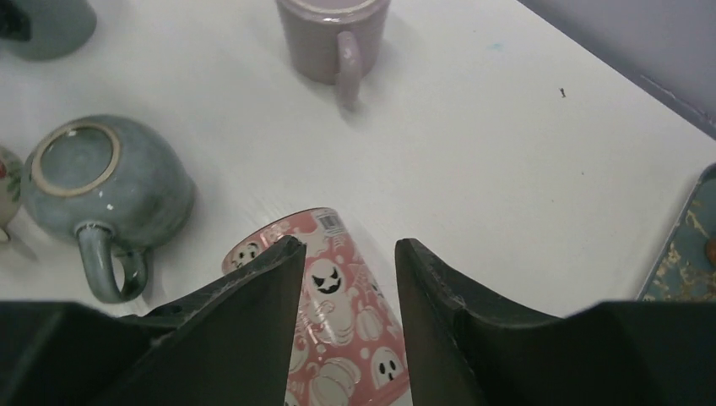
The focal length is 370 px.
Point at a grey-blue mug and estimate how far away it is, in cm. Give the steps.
Position in the image: (108, 185)
Edge pixels: (58, 129), (154, 247)
Size in the image = √((154 - 58)² + (247 - 129)²) = 152 px
Actual size ≈ 9.9 cm
Depth = focal length · actual size / size in the image = 370 · 9.9 / 152 = 24.1 cm
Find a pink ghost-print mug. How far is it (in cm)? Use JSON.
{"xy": [346, 368], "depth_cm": 18.7}
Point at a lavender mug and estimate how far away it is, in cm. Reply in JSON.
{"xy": [332, 27], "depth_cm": 29.1}
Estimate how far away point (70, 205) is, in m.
0.218
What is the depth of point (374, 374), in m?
0.188
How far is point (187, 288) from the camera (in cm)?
28.3
